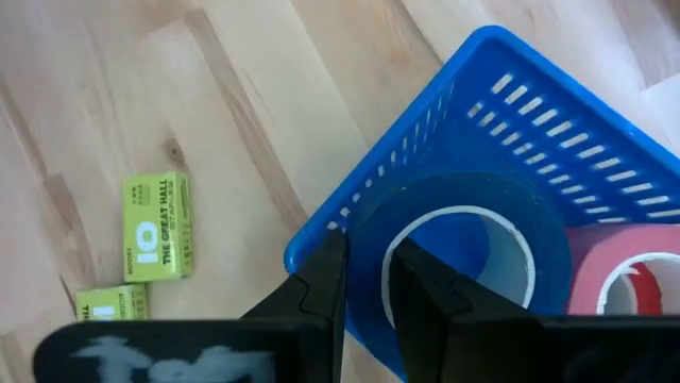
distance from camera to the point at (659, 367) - 0.035 m
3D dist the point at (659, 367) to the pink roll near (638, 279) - 0.132 m
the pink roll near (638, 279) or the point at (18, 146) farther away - the point at (18, 146)
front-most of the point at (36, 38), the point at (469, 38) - the point at (469, 38)
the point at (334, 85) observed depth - 0.184 m
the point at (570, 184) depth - 0.154 m
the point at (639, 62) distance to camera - 0.177 m
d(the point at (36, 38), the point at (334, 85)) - 0.174 m
